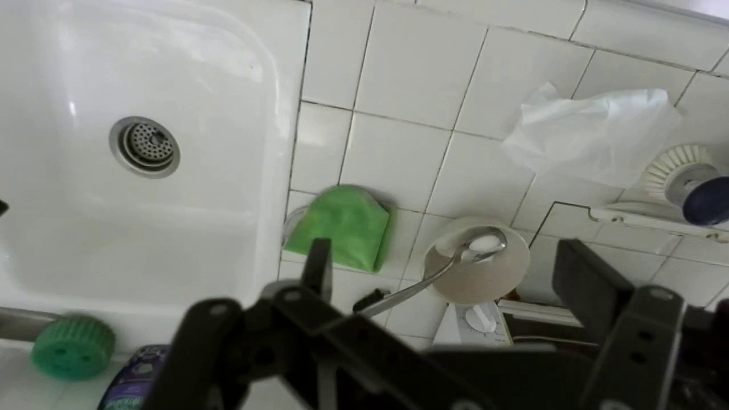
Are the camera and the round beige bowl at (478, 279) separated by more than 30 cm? Yes.
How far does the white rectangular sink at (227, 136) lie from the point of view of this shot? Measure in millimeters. 661 mm.
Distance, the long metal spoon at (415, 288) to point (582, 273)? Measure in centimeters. 35.9 cm.
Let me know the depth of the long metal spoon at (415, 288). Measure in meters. 0.490 m.
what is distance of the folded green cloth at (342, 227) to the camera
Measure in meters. 0.506 m.
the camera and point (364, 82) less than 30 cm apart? No.
